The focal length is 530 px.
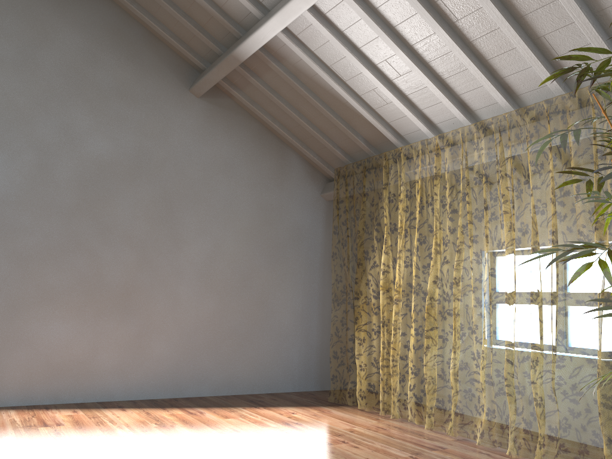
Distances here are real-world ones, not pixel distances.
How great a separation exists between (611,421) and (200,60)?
49.0ft

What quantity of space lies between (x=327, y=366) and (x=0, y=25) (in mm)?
4916

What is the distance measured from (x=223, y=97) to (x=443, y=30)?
288 centimetres

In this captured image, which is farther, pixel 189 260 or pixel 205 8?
pixel 189 260

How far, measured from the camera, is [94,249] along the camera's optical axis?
16.7ft

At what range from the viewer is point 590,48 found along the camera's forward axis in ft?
7.29

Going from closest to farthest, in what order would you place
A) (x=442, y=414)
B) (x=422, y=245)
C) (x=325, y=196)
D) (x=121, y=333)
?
1. (x=121, y=333)
2. (x=325, y=196)
3. (x=442, y=414)
4. (x=422, y=245)

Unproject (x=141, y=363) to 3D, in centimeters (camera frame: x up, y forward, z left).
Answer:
(-132, 523, 162)

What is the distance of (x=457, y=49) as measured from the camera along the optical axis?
3.96m

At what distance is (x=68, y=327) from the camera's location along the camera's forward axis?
4.90 m

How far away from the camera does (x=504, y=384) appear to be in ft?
39.0

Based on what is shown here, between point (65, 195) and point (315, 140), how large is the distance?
2695 millimetres

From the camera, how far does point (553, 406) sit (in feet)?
34.9

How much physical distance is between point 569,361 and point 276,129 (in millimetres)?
8316

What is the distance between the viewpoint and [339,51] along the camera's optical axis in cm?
462

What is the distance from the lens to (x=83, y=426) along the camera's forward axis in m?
4.01

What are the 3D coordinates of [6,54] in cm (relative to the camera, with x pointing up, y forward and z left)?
(160, 484, 273)

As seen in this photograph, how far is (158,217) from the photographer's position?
5.46 metres

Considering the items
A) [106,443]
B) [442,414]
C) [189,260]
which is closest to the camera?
[106,443]

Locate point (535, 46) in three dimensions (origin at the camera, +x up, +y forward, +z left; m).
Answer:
(1.28, 3.72, -1.61)

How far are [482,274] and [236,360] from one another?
7894 millimetres

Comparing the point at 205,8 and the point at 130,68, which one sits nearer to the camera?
the point at 205,8
